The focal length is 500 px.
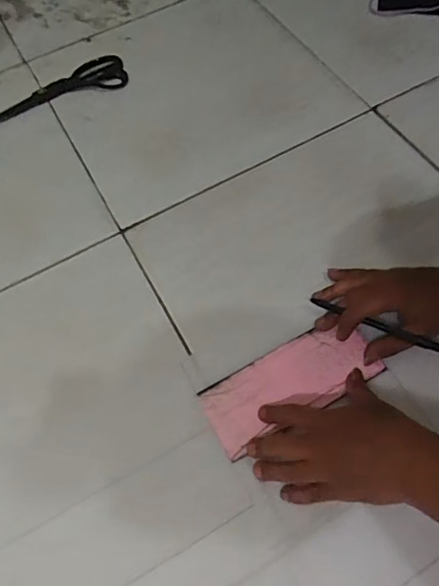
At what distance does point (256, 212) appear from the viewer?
62.5cm

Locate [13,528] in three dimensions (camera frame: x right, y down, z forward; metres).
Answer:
(-0.190, 0.216, 0.478)

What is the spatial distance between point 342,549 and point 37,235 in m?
0.49

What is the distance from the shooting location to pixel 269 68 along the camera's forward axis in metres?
0.75

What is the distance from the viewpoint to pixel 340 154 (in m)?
0.67

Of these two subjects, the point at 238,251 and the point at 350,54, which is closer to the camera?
the point at 238,251

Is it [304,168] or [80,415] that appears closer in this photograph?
[80,415]

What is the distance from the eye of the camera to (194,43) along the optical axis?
2.537 feet

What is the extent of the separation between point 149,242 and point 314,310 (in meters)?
0.22

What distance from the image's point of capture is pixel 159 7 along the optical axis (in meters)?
0.84

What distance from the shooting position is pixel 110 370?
0.54m

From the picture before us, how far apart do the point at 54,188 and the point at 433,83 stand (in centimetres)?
56.8

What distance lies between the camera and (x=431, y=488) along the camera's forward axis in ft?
1.22

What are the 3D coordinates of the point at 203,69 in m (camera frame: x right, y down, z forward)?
(-0.024, -0.345, 0.750)

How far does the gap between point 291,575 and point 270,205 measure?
0.40m

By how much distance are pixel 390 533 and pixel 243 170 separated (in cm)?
45.6

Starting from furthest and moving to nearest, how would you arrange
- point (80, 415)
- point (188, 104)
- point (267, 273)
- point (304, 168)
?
point (188, 104)
point (304, 168)
point (267, 273)
point (80, 415)

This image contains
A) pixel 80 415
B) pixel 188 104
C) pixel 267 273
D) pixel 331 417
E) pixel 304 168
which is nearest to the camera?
pixel 331 417

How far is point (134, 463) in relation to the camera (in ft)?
1.61

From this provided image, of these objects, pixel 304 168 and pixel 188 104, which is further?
pixel 188 104

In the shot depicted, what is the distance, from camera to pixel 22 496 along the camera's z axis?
1.610 ft

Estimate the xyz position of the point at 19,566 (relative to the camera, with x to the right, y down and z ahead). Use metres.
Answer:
(-0.178, 0.243, 0.464)

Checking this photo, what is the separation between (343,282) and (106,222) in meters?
0.31
